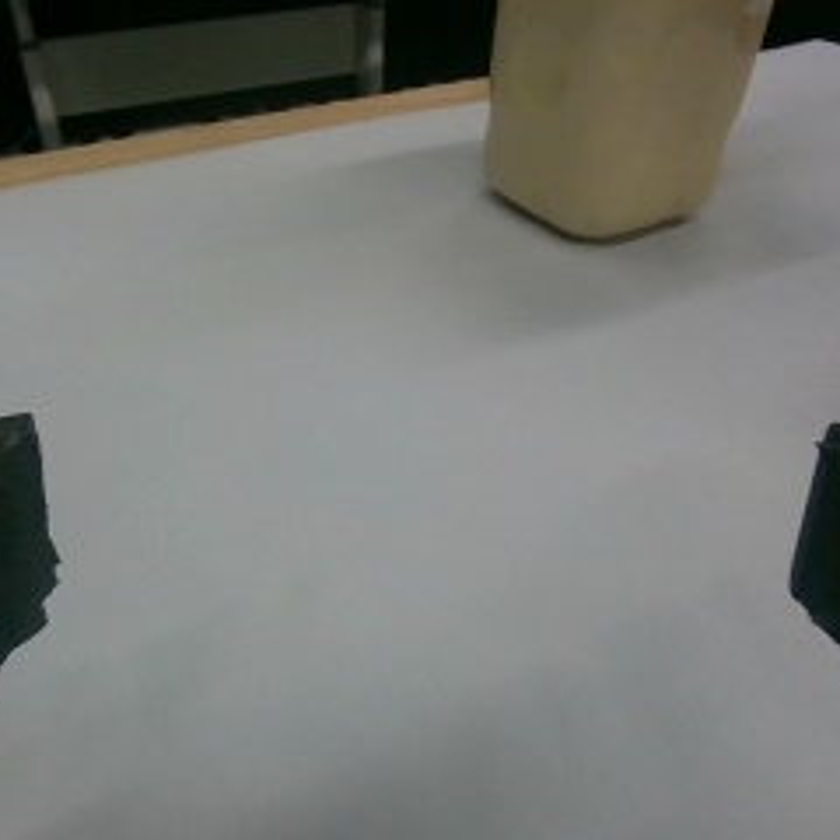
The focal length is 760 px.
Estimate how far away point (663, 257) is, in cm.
31.1
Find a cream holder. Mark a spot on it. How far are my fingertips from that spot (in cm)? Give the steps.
Where the fingertips would meet: at (414, 471), depth ≈ 11.4 cm
Cream holder: at (614, 113), depth ≈ 28.0 cm
Forward = object depth − fingertip depth = 28.0 − 11.4 = 16.6 cm
Right of the fingertips ≈ 8.8 cm
Down from the fingertips ≈ -12.1 cm
Distance = √(forward² + right² + down²) = √(16.6² + 8.8² + (-12.1)²) = 22.3 cm
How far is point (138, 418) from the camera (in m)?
0.232
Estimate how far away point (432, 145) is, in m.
0.408
